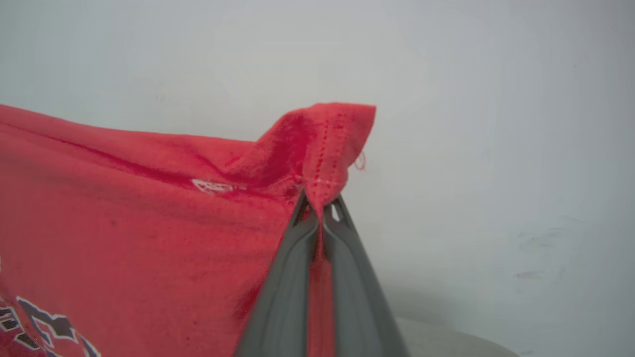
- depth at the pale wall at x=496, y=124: 36 cm
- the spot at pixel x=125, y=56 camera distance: 42 cm
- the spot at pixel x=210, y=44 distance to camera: 38 cm
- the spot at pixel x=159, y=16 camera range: 38 cm
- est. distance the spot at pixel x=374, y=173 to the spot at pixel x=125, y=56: 50 cm
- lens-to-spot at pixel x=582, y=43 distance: 29 cm
